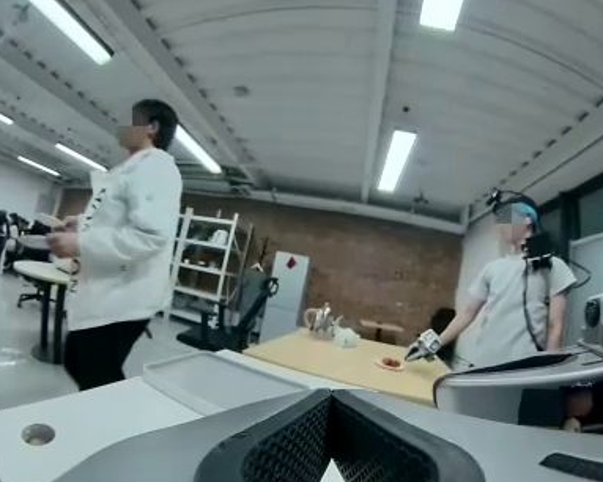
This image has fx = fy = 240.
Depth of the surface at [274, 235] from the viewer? 4.347 metres.
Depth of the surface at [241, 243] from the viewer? 4.370 metres.
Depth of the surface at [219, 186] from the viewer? 4.527 metres.
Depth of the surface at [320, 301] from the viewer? 3.943 metres.
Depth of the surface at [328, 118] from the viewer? 2.510 metres.
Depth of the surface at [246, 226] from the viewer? 4.438 metres.
